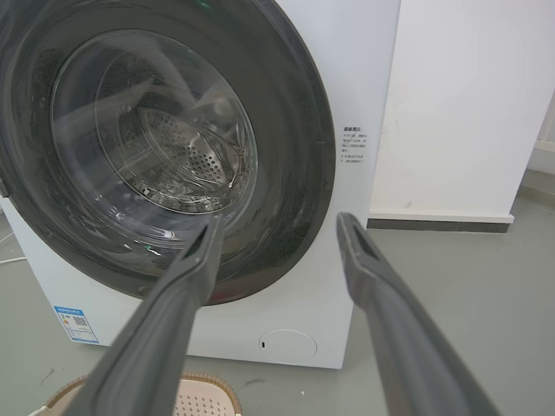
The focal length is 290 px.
The camera sees the spot at (270, 161) at a depth of 0.35 metres.
The straight-line distance between the spot at (62, 221) and the spot at (36, 216) is 0.04 metres.
In camera coordinates, the spot at (36, 216) has a depth of 0.44 metres.
In the comparison between the spot at (259, 89) and the spot at (11, 392), the closer to the camera is the spot at (259, 89).
The spot at (95, 204) is at a depth of 0.47 metres.
Along the camera's viewing axis, the spot at (269, 65) is 0.29 metres out.
In camera coordinates, the spot at (62, 221) has a depth of 0.46 metres.
